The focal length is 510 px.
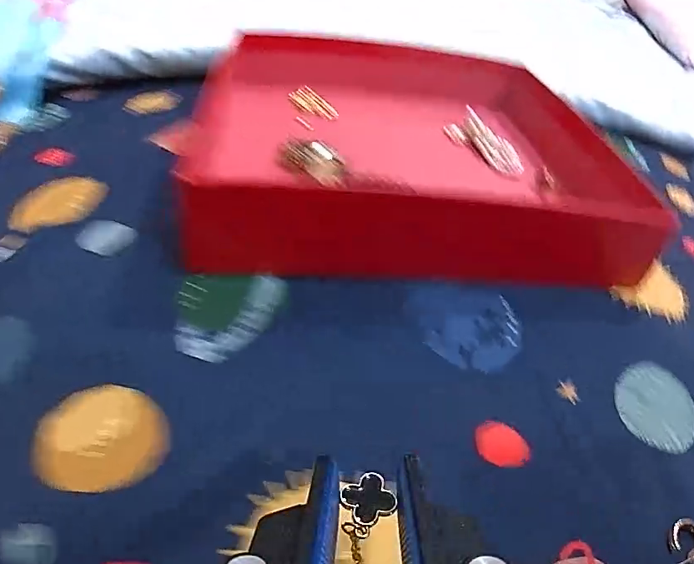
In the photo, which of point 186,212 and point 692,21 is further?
point 692,21

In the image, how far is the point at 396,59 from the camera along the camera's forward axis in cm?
39.0

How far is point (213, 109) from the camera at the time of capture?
26.5cm

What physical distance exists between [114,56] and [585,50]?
1.936 feet

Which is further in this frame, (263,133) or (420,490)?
(263,133)

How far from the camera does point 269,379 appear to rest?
18.7cm

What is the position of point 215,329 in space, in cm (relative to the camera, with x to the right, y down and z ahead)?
(-5.3, 1.9, 20.1)

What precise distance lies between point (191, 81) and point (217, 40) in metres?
0.041

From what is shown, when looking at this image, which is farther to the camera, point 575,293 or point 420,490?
point 575,293

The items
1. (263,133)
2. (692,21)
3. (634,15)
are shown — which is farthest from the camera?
(634,15)

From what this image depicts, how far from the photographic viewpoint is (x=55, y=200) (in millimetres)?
256

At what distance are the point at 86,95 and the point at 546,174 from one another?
0.369 meters

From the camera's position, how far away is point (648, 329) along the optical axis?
236mm

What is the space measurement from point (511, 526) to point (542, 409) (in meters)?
0.055

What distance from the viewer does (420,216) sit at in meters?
0.211

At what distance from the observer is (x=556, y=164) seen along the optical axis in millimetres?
344

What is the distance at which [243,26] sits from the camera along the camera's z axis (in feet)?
1.332

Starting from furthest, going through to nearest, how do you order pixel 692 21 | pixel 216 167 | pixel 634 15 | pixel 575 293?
1. pixel 634 15
2. pixel 692 21
3. pixel 216 167
4. pixel 575 293

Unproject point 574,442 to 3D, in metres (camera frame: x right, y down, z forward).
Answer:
(0.090, 0.062, 0.181)

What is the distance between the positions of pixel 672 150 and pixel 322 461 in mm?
544

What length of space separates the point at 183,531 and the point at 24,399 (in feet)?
0.271

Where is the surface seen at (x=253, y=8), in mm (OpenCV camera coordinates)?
(-93, -274, 455)

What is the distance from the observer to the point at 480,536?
8.6cm
